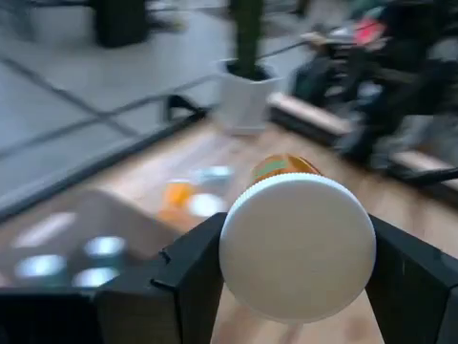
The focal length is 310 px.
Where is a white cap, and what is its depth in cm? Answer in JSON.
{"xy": [296, 250], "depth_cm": 8.6}
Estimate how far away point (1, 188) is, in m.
1.541
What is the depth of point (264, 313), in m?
0.089
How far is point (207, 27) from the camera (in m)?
4.606
